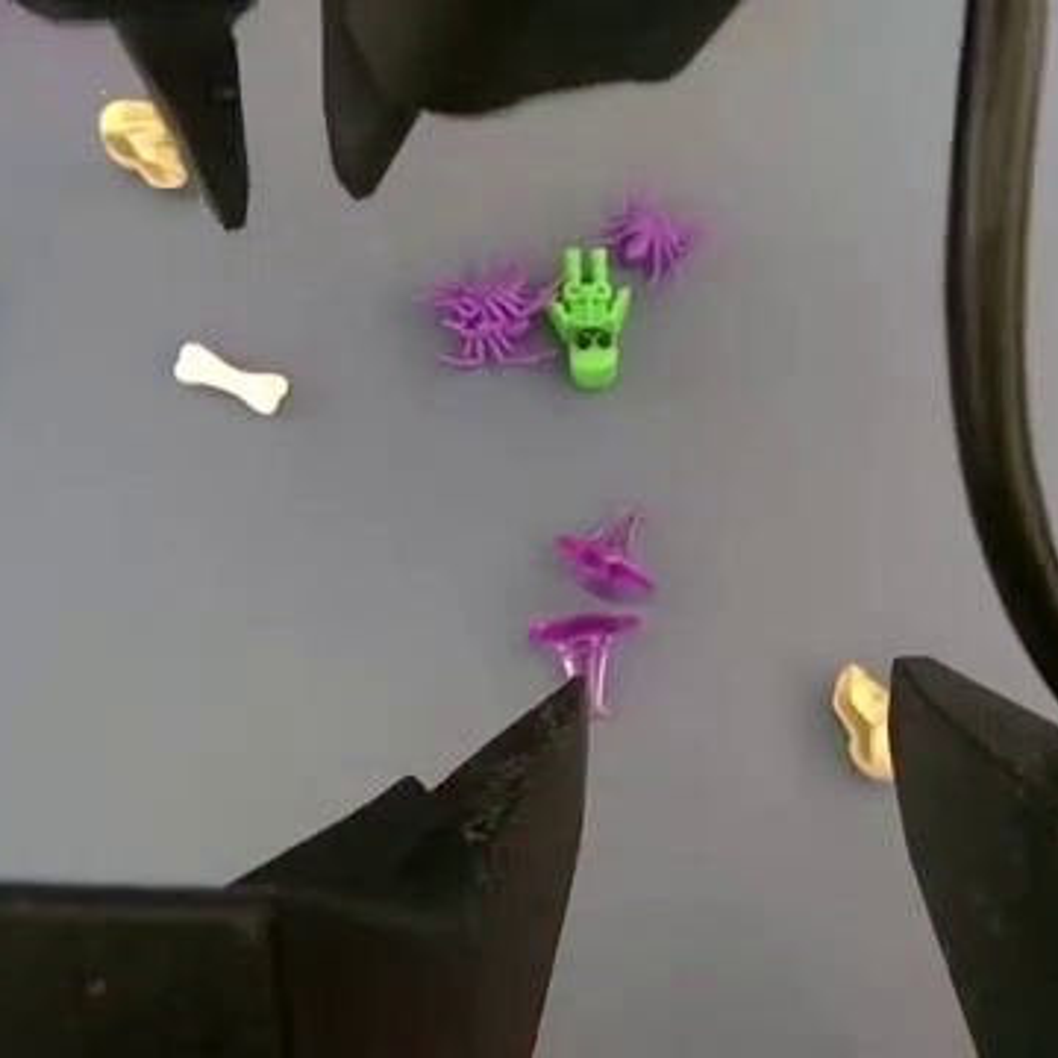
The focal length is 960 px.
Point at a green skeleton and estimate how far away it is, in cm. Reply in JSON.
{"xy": [595, 304], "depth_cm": 22.7}
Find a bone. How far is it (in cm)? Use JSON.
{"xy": [201, 368], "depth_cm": 21.4}
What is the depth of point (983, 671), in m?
0.212
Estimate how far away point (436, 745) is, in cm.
19.3
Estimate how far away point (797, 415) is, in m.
0.231
